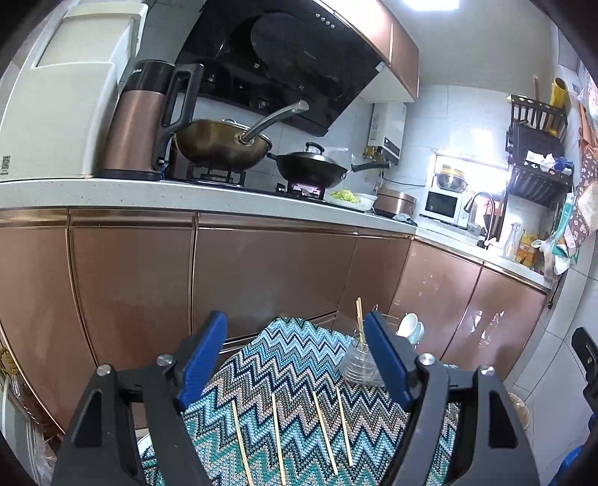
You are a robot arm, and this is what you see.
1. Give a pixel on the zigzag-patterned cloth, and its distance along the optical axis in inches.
column 284, row 359, 19.1 inches
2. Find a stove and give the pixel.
column 217, row 174
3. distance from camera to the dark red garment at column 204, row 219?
I'd need a view that shows the dark red garment, and this one doesn't.
